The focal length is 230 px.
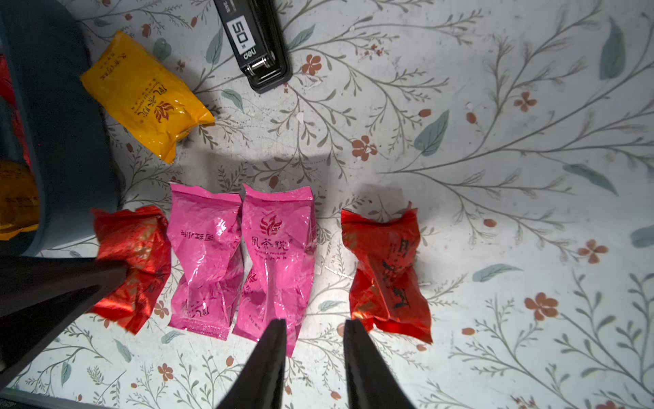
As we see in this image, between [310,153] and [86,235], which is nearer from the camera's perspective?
[310,153]

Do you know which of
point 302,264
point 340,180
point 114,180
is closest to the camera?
point 302,264

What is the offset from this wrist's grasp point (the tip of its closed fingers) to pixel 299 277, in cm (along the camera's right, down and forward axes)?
(-1.4, 0.3, 7.5)

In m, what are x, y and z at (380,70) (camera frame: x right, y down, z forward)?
(0.050, -0.095, 0.180)

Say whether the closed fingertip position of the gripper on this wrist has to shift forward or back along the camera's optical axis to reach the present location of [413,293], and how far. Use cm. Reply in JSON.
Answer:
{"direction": "forward", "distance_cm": 5.9}

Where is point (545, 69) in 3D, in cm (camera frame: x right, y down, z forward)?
(16.1, -8.6, 16.0)

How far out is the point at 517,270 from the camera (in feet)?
0.552

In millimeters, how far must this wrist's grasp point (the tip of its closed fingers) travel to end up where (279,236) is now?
72

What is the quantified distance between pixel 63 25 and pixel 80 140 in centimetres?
11.0

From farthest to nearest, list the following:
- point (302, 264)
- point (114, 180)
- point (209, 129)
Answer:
point (114, 180)
point (209, 129)
point (302, 264)

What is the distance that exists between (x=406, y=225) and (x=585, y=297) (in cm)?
13.6

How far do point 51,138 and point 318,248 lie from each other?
0.772 ft

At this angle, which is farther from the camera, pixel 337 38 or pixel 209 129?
pixel 209 129

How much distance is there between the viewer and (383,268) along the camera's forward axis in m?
0.152

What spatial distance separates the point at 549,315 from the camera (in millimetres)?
165

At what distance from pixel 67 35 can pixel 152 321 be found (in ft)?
0.906

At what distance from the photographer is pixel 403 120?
180 millimetres

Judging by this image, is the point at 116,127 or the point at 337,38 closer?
the point at 337,38

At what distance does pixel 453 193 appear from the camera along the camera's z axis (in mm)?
175

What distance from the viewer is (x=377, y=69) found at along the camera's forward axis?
0.592ft

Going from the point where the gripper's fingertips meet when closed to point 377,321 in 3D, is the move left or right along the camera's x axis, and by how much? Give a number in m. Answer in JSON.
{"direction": "right", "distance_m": 0.039}

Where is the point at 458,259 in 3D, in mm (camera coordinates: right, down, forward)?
(110, 42, 177)

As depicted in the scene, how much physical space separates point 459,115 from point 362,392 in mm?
180

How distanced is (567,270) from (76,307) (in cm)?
32.7

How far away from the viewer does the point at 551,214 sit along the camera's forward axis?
162 millimetres

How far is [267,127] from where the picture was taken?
0.201 metres

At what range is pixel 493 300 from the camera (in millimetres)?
173
